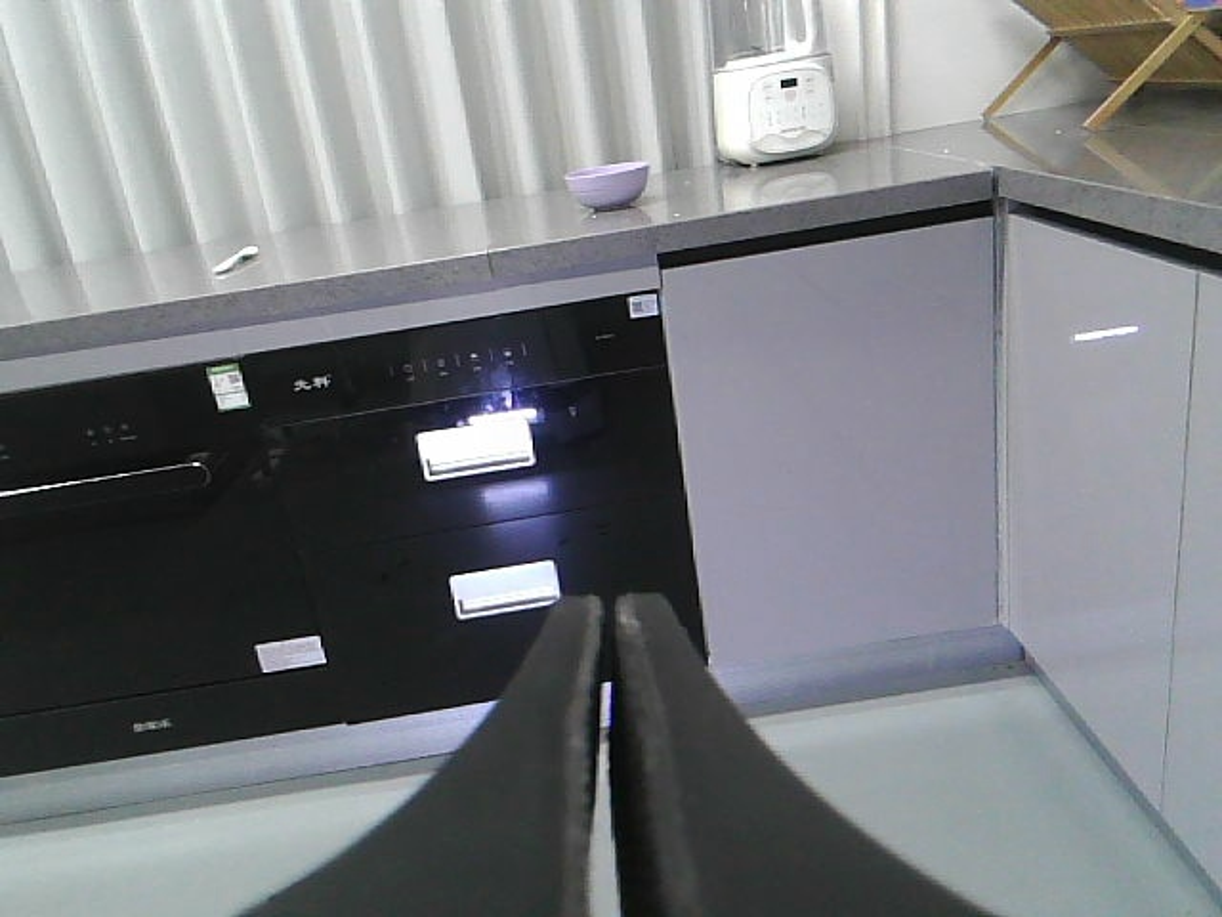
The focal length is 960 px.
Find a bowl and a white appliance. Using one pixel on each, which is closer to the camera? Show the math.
Bowl: at (608, 186), depth ≈ 143.4 cm
White appliance: at (774, 86), depth ≈ 163.3 cm
Compare the depths: 143.4 < 163.3
Closer to the camera: bowl
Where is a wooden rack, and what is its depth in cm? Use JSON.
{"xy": [1127, 46], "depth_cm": 156.0}
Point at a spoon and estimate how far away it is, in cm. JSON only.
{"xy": [235, 258], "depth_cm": 153.7}
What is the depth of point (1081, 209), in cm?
107.1
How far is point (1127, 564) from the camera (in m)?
1.12
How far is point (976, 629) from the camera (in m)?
1.56
